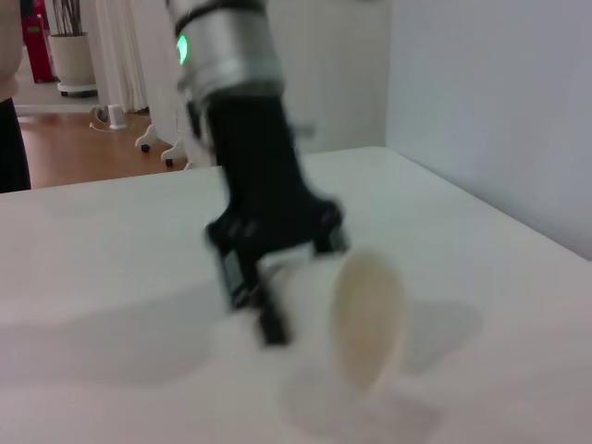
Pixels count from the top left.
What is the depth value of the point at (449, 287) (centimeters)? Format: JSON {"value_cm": 50.0}
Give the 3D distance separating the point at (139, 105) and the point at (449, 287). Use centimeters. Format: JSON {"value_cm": 286.3}
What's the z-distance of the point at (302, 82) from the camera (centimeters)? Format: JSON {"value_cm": 134.1}
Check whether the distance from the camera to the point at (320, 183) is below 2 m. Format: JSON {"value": true}
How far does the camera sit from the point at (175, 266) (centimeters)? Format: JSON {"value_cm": 53.5}
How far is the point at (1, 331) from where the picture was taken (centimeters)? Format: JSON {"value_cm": 44.3}
